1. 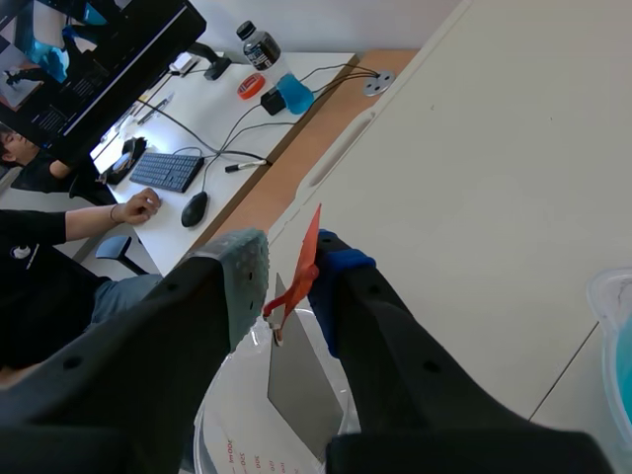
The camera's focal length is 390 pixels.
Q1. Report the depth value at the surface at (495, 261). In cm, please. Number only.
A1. 25.5

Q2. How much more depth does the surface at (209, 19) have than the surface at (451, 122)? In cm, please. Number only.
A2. 103.6

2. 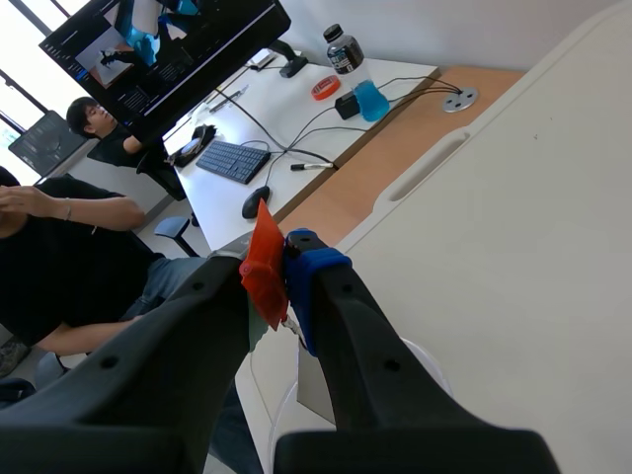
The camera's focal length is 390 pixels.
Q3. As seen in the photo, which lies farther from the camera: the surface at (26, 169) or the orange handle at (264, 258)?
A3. surface at (26, 169)

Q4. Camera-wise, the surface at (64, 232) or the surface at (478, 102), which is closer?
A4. surface at (478, 102)

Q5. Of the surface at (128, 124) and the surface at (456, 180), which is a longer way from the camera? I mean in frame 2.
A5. surface at (128, 124)

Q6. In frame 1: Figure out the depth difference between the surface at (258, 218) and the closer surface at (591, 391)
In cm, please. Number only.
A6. 59.8

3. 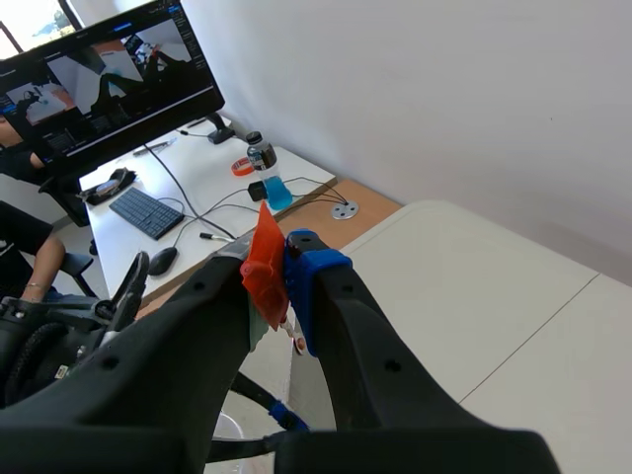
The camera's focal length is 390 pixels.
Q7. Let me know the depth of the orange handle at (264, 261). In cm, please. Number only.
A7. 10.4

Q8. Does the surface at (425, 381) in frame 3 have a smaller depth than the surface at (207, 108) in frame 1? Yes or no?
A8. yes

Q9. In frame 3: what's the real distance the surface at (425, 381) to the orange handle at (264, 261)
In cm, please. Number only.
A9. 5.5

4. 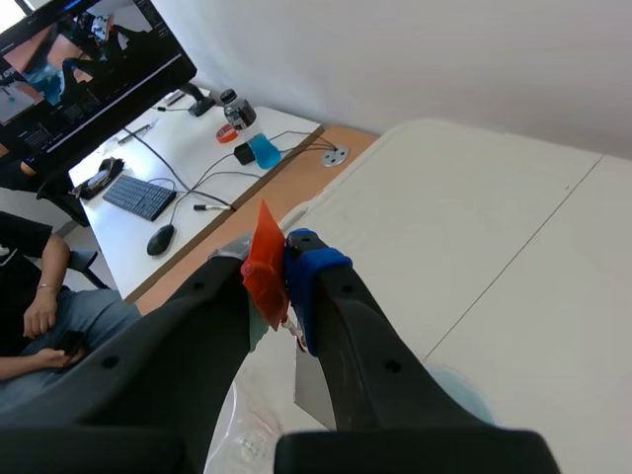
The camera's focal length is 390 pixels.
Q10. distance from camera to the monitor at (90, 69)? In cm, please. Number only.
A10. 114.0

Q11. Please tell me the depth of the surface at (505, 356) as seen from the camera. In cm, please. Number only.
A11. 32.1

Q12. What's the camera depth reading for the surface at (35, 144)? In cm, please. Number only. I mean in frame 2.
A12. 275.0

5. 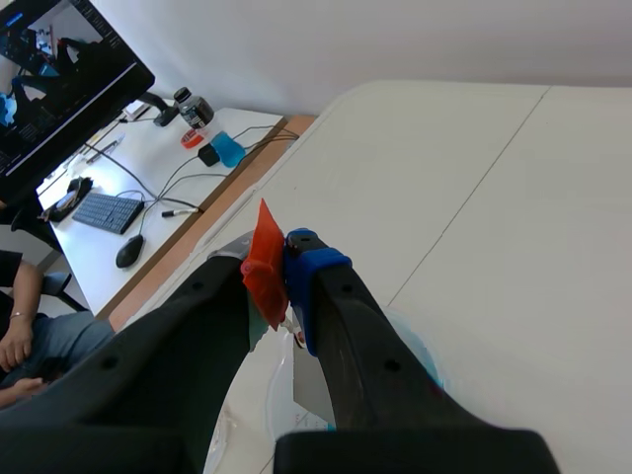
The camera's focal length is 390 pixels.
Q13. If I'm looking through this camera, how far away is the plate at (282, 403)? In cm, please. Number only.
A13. 31.2

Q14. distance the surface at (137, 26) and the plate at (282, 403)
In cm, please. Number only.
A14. 140.1

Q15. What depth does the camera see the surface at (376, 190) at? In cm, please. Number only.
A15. 40.9

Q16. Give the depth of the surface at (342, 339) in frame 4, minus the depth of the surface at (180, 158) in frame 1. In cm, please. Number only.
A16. -104.2

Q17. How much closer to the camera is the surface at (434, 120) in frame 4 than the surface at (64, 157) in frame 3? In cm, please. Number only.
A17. 64.7

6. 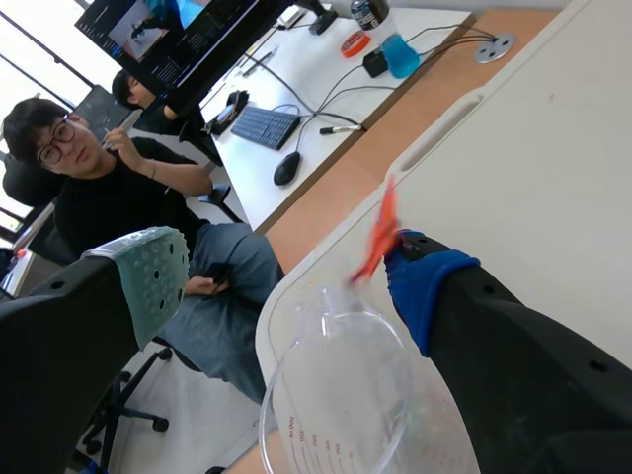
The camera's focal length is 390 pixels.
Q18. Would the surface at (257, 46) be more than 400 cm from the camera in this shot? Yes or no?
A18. no

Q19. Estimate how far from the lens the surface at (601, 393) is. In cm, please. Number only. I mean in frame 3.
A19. 35.6

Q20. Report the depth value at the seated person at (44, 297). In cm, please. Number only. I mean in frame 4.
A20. 120.9

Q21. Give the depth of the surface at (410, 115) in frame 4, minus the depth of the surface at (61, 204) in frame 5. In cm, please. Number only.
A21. -60.0

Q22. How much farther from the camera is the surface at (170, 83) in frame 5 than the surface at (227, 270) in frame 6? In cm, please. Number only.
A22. 28.1

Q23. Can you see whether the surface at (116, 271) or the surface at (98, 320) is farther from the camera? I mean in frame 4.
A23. surface at (98, 320)

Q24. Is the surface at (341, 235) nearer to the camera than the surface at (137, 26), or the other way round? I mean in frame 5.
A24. surface at (341, 235)

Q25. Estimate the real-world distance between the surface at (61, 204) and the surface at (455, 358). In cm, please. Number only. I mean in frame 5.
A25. 156.7

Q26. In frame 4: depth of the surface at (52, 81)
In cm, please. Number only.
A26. 110.7

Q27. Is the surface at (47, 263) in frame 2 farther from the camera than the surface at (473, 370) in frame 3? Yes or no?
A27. yes

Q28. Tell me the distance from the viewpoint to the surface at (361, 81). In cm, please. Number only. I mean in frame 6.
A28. 96.7

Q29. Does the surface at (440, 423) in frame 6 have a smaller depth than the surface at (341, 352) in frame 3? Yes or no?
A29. no

